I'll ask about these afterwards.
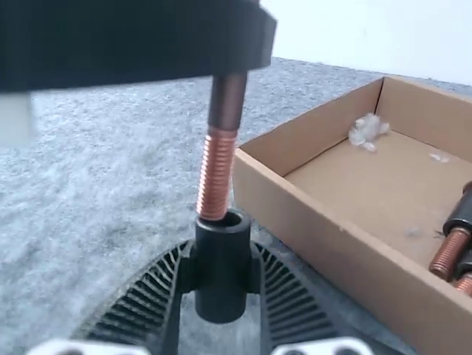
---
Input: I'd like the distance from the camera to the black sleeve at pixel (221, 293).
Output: 11.1 centimeters.
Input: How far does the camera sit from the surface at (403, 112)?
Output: It's 24.9 centimeters away.
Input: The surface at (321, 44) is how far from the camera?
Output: The camera is 41.9 centimeters from the surface at (321, 44).
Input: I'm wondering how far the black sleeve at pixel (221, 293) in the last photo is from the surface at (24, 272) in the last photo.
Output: About 11.4 centimeters apart.
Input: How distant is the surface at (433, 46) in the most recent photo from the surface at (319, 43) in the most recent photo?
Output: approx 12.7 centimeters
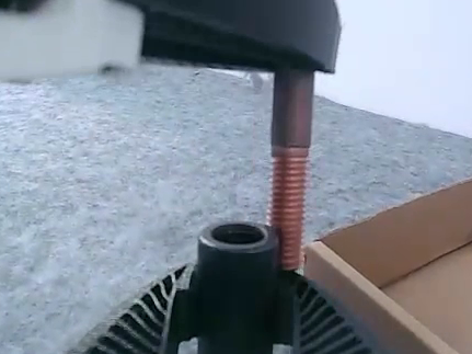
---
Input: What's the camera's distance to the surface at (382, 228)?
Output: Somewhere near 19.6 centimeters.
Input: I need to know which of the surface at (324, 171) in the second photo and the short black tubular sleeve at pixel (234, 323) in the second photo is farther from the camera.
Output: The farther one is the surface at (324, 171) in the second photo.
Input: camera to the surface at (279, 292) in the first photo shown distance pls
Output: It's 9.5 centimeters away.
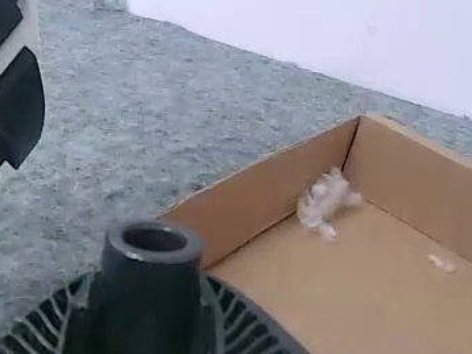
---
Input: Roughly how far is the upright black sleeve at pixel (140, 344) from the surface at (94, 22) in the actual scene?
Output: About 41.0 centimeters, straight-line.
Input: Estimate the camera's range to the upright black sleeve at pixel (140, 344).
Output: It's roughly 11.1 centimeters from the lens.
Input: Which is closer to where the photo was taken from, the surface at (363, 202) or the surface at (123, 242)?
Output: The surface at (123, 242) is in front.
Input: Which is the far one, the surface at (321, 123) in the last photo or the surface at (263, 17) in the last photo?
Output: The surface at (263, 17) in the last photo is the more distant one.
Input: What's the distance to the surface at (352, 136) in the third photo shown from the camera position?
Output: Somewhere near 28.5 centimeters.
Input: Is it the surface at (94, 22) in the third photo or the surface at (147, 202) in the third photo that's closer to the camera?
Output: It looks like the surface at (147, 202) in the third photo is nearer.
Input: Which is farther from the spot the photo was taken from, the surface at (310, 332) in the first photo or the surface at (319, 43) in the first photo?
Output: The more distant is the surface at (319, 43) in the first photo.
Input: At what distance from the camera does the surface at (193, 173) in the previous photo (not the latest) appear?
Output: Its depth is about 30.8 centimeters.
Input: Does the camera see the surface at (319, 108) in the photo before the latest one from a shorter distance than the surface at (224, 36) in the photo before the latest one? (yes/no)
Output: no
